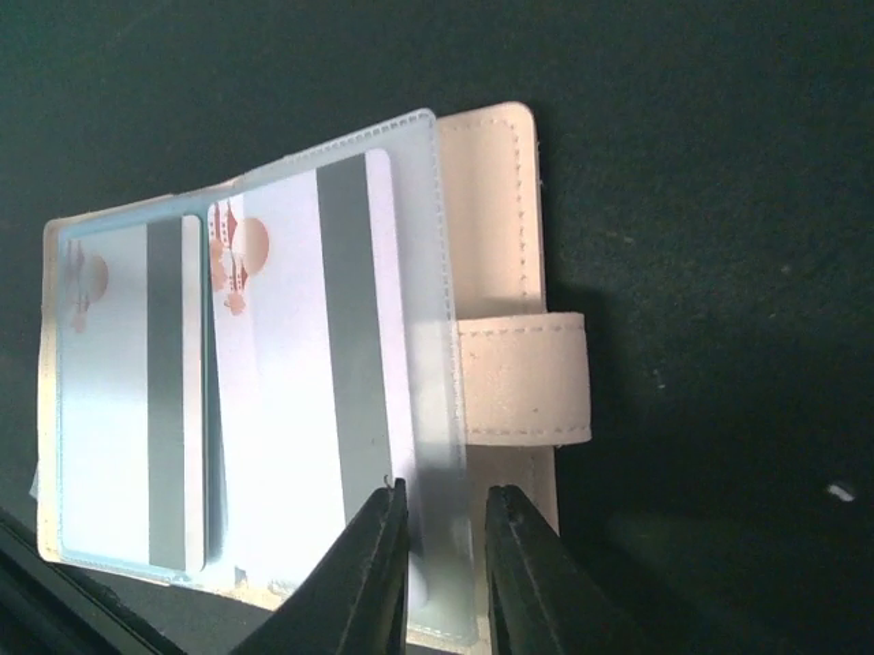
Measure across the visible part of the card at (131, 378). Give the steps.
True size ≈ 9.0 cm
Edge pixels: (131, 225), (131, 564)
Apparent size = 564 − 225 = 339 px
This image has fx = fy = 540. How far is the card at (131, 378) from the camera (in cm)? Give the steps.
Distance from the camera = focal length × true size ÷ apparent size = 540 × 9.0 ÷ 339 = 14.3 cm
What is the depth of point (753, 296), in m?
0.085
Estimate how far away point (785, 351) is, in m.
0.083
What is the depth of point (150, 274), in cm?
13.5
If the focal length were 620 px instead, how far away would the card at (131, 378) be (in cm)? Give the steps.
Distance from the camera = focal length × true size ÷ apparent size = 620 × 9.0 ÷ 339 = 16.5 cm
